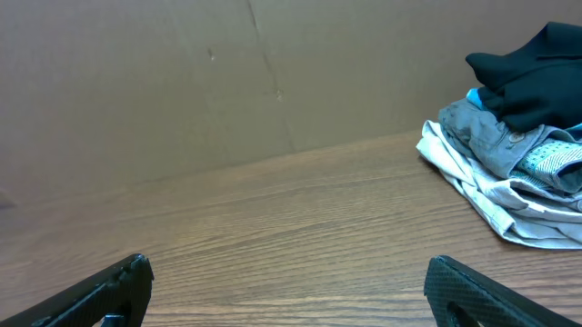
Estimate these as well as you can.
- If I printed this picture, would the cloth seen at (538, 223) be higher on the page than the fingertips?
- yes
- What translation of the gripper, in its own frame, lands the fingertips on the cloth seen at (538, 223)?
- 23.5 cm to the right, 9.6 cm down and 15.6 cm forward
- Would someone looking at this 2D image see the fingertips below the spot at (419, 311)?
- no
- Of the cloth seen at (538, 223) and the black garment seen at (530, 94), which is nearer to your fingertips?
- the cloth
